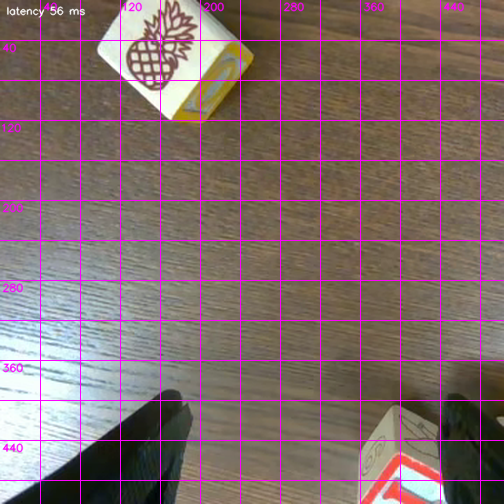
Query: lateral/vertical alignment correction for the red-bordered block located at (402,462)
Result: 3.2 cm right; 5.9 cm down.
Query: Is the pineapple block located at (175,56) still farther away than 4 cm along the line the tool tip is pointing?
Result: Yes.
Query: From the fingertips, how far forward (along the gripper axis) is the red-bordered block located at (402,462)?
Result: Roughly 3.9 cm.
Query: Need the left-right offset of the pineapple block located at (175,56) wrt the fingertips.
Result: 3.9 cm left.
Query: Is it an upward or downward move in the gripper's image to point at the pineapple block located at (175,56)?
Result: Up.
